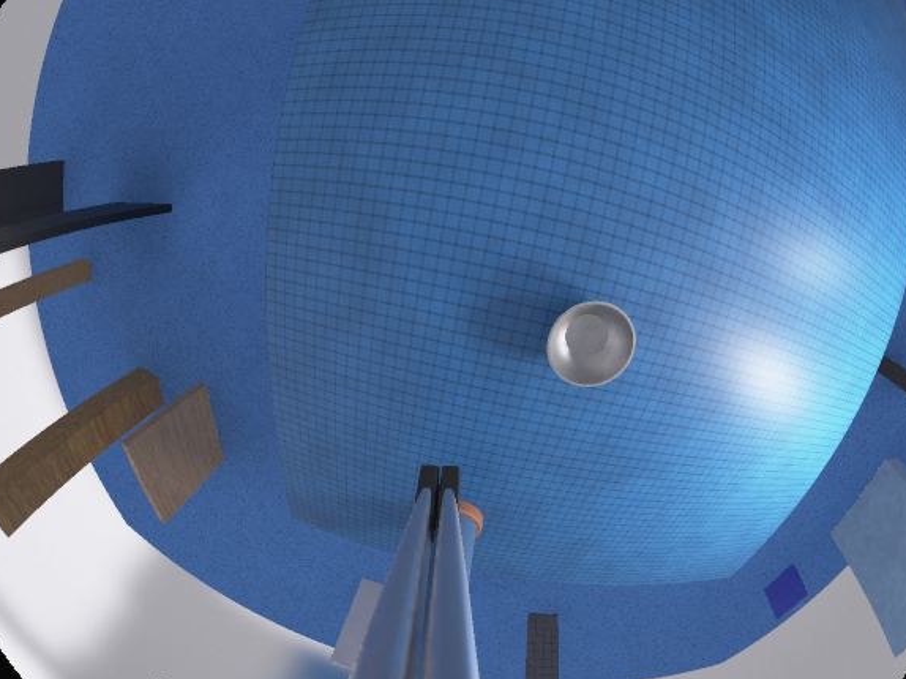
Along the direction of approach, how far does the bowl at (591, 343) lie ahead of the tips? Measure in centimetres. A rough figure will do. Use a full sentence.

Only counting the approach direction, the bowl is forward of the fingertip plane by 26 centimetres.

How big is the sideways gap from the hand to the bowl, and which way? Measure in centimetres. A rough figure will do. Use a full sentence.

Seen from the wrist camera, the bowl is offset from the fingertips by 15 centimetres right.

Robot, how far forward along the gripper's axis is the surface at (321, 400) from your fingertips? Measure in centimetres. A rough figure will do. Use a full sentence.

Depth-wise, along the approach, the surface at (321, 400) lies in front of the fingers by 30 centimetres.

State the lateral offset of the surface at (565, 453) with respect to the gripper tips. Measure in centimetres. A rough figure will do. Use a full sentence.

Seen from the wrist camera, the surface at (565, 453) is offset from the fingertips by 14 centimetres right.

In this picture, the surface at (321, 400) is left of the gripper or right? Use a full sentence.

With the gripper as reference, the surface at (321, 400) sits to the left.

From the tips of the fingers, how far is it to the surface at (488, 269)? Measure in centimetres. A rough figure will do. Use a full sentence.

Measured at the fingertips, my distance to the surface at (488, 269) is 28 centimetres.

